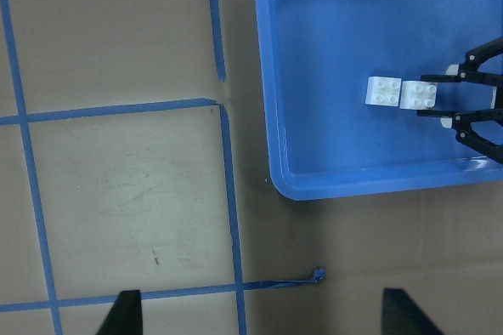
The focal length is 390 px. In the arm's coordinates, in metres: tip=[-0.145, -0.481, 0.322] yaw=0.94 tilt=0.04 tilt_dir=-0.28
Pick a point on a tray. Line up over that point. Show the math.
Tray: pixel (343, 19)
Going straight down, the gripper lands at: (239, 159)
Error right in the picture ≈ 0.123 m
Error up in the picture ≈ 0.167 m
Picture right, in the arm's axes = (cos(yaw), sin(yaw)) = (cos(0.94), sin(0.94)) = (0.590, 0.808)
Picture up, in the arm's axes = (-sin(yaw), cos(yaw)) = (-0.808, 0.590)
Move = error right * picture right + error up * picture up = 0.123 * (0.590, 0.808) + 0.167 * (-0.808, 0.590) = (-0.062, 0.198) m
New position = tip + move = (-0.145, -0.481) + (-0.062, 0.198) = (-0.207, -0.283) m
Length of the move = sqrt((-0.062)^2 + 0.198^2) = 0.207 m
Lined up to begin with (within 0.02 m)? 0.207 >= 0.02, so no
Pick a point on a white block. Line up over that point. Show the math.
White block: pixel (382, 88)
Going straight down, the gripper lands at: (239, 159)
Error right in the picture ≈ 0.166 m
Error up in the picture ≈ 0.085 m
Picture right, in the arm's axes = (cos(yaw), sin(yaw)) = (cos(0.94), sin(0.94)) = (0.590, 0.808)
Picture up, in the arm's axes = (-sin(yaw), cos(yaw)) = (-0.808, 0.590)
Move = error right * picture right + error up * picture up = 0.166 * (0.590, 0.808) + 0.085 * (-0.808, 0.590) = (0.029, 0.184) m
New position = tip + move = (-0.145, -0.481) + (0.029, 0.184) = (-0.116, -0.297) m
Length of the move = sqrt(0.029^2 + 0.184^2) = 0.186 m
Lined up to begin with (within 0.02 m)? 0.186 >= 0.02, so no
